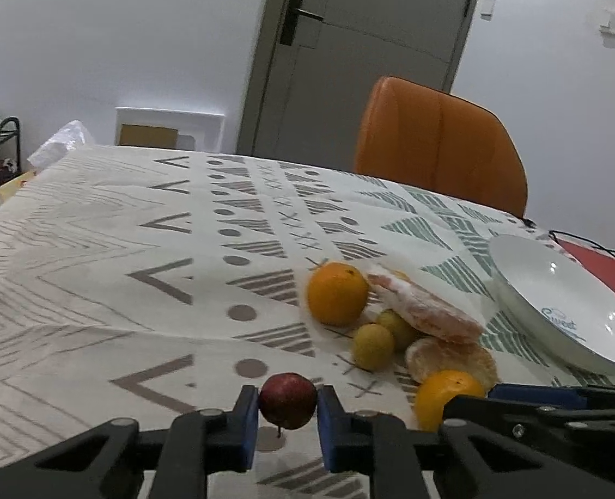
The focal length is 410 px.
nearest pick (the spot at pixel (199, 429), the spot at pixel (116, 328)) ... spot at pixel (199, 429)
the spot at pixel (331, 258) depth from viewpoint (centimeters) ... 32
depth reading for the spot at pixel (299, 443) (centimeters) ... 17
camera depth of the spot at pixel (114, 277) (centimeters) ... 24
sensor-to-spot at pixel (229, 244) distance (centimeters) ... 31
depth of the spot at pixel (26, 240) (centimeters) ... 26
